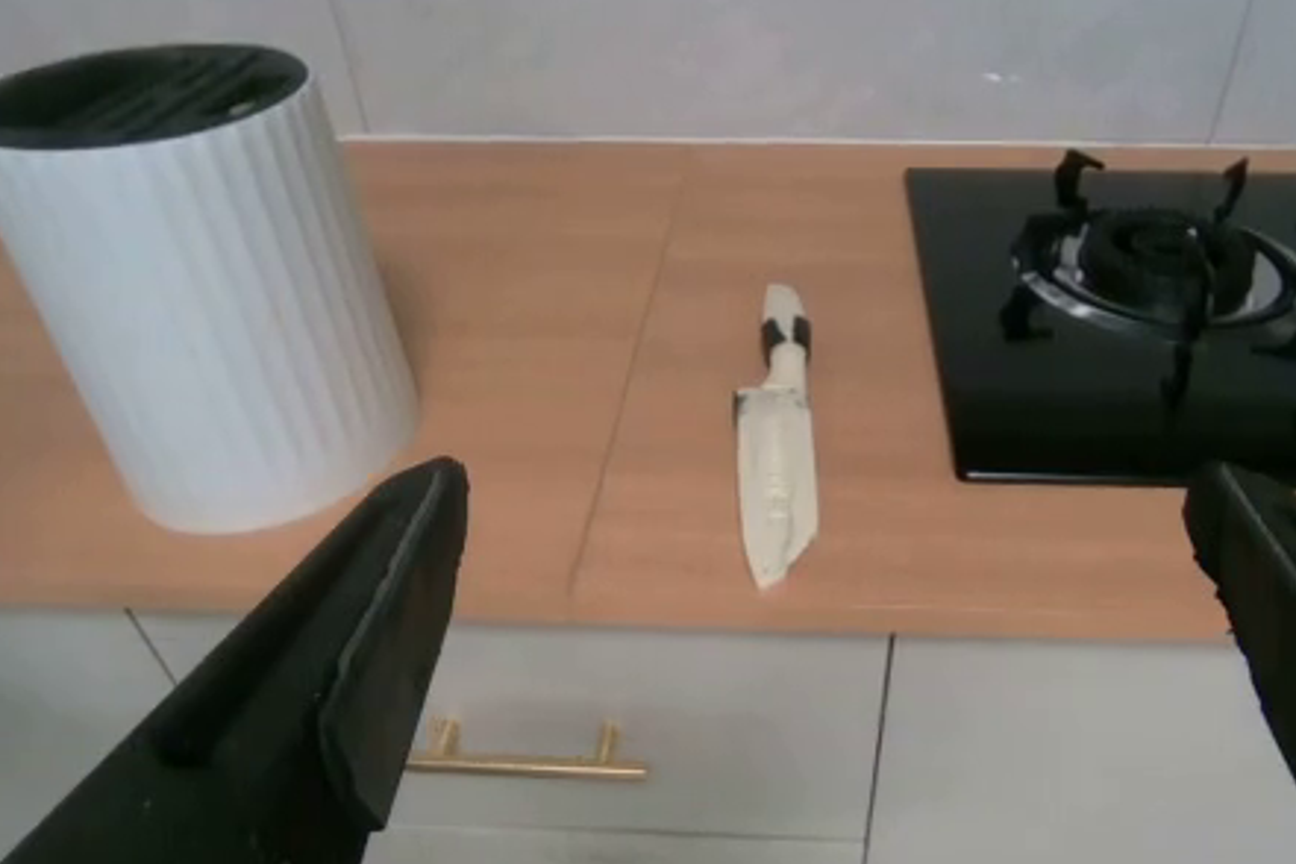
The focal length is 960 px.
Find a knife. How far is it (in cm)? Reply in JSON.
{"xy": [780, 471], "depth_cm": 51.8}
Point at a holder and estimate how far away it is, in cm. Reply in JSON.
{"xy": [198, 289], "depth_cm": 40.6}
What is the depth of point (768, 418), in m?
0.55
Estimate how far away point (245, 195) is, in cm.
40.2
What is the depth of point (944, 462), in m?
0.54
